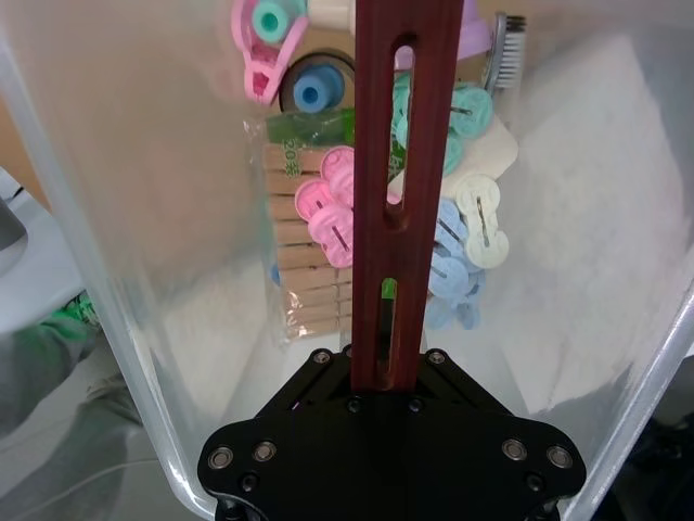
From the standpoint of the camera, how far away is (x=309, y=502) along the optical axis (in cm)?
9.7

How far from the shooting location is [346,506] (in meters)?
0.096

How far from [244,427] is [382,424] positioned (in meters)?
0.038

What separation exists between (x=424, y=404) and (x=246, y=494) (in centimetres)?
5.3

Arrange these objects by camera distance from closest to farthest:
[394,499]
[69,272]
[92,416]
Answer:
1. [394,499]
2. [69,272]
3. [92,416]

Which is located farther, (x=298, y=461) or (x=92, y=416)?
(x=92, y=416)

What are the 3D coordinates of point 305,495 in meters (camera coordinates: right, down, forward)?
(-0.009, 0.055, 0.098)

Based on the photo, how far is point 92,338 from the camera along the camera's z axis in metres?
1.083

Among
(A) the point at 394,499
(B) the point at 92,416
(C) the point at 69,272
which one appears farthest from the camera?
(B) the point at 92,416

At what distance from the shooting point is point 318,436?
4.44 inches

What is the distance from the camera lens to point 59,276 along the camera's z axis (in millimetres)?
731

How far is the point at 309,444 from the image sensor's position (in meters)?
0.111

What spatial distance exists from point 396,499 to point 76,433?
1143 mm

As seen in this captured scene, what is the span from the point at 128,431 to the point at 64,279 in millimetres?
528

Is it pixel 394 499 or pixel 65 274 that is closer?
pixel 394 499

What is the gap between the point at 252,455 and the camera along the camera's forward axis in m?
0.108

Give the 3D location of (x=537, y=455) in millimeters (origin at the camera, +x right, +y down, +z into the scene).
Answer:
(49, 49, 107)

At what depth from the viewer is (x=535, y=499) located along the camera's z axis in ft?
0.317

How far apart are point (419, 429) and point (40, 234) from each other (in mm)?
669

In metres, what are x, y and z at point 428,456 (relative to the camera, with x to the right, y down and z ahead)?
(0.021, 0.049, 0.107)

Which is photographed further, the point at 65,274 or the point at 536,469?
the point at 65,274

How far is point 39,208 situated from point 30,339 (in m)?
0.531

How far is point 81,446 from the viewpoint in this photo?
961mm
